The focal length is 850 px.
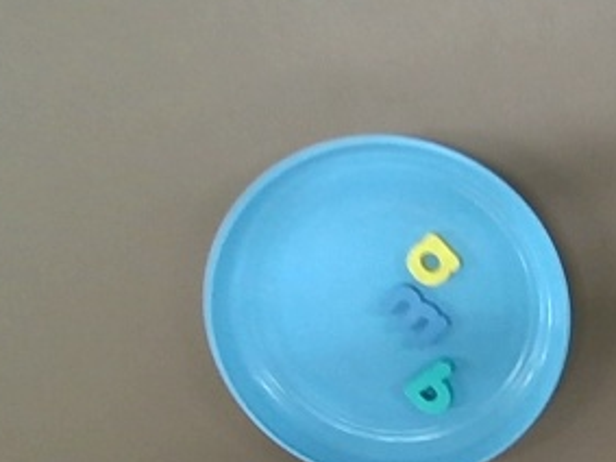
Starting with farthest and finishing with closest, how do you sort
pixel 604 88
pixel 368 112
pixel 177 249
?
pixel 177 249 > pixel 368 112 > pixel 604 88

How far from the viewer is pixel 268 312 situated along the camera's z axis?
480 millimetres

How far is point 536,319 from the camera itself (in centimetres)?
44.4

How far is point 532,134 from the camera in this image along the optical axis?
0.437 meters

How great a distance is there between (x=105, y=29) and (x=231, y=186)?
10.3cm

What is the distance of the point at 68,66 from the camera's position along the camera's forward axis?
0.488 meters

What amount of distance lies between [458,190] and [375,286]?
0.071 metres

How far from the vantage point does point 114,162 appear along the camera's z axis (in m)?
0.494

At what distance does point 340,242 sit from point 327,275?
2.0 centimetres

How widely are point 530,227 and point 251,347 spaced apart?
16.9 cm

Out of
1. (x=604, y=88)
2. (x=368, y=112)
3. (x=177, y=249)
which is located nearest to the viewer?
(x=604, y=88)

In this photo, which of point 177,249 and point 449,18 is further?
point 177,249

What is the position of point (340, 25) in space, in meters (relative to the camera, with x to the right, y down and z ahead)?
(0.018, -0.105, 0.449)

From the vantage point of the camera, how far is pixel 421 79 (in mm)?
445

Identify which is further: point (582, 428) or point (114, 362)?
point (114, 362)

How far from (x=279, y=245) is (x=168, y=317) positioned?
0.085 m

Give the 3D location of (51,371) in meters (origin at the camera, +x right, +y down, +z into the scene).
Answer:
(-0.151, 0.085, 0.533)

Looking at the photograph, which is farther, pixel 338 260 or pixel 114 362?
pixel 114 362

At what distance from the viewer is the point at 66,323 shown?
1.716ft

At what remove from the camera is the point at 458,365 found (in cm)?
46.6

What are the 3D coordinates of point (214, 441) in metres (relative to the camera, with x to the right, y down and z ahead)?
(-0.055, 0.128, 0.519)

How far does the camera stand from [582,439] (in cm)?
46.6

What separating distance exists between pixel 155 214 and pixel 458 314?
0.178 meters
